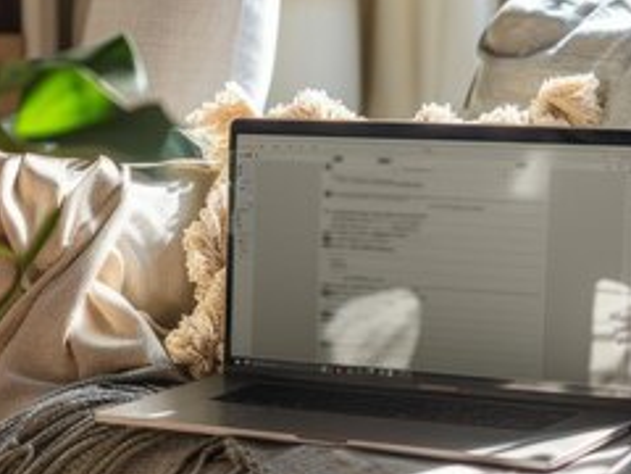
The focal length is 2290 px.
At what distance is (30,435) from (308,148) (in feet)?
1.26

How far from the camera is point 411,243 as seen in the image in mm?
2200

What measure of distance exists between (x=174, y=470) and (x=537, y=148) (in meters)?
0.45

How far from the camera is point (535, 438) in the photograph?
6.58 feet

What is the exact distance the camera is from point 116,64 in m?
1.24

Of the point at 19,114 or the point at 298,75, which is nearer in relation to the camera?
the point at 19,114

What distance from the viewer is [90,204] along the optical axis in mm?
2421

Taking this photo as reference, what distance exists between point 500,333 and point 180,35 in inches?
33.5

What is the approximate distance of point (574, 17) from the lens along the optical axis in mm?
2567

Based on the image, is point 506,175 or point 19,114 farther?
point 506,175

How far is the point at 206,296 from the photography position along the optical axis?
236cm

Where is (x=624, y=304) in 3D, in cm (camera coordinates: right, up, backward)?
(29, -6, -212)

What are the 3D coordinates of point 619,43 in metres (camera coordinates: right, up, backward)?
(0.33, 0.21, -2.46)

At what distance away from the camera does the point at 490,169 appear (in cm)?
217

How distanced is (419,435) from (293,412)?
16 centimetres

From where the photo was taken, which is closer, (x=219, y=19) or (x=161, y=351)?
(x=161, y=351)

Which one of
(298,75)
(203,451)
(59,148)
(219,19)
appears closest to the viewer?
(59,148)

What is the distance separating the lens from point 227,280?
229cm

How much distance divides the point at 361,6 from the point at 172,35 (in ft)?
3.06

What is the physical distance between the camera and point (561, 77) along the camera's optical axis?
245 centimetres

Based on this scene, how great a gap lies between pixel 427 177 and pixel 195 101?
2.36ft

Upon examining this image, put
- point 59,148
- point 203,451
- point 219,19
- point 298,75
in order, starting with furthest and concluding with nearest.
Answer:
point 298,75, point 219,19, point 203,451, point 59,148

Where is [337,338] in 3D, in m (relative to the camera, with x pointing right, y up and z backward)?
(0.02, -0.10, -2.24)
